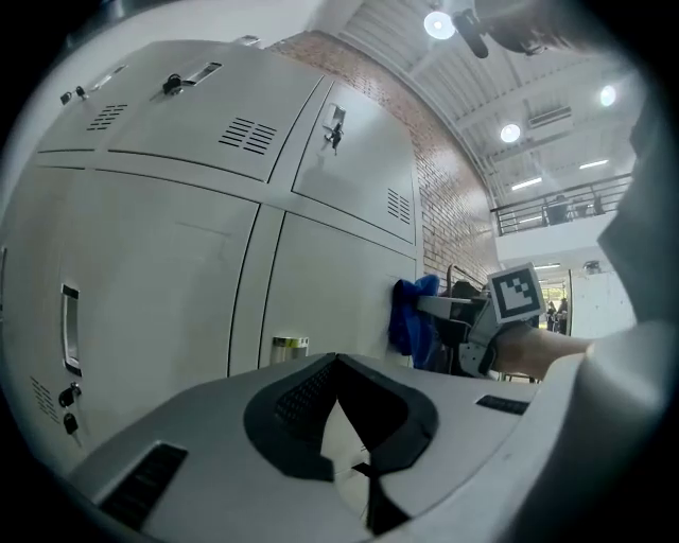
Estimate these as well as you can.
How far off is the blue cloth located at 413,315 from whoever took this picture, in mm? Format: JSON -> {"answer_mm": 252}
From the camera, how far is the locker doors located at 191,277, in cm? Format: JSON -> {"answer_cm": 12.5}
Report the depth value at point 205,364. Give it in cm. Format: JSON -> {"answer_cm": 12.0}
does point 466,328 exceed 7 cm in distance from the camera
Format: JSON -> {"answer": true}
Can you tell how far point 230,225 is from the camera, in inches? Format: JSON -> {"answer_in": 5.9}
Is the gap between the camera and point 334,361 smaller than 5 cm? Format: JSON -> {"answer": false}
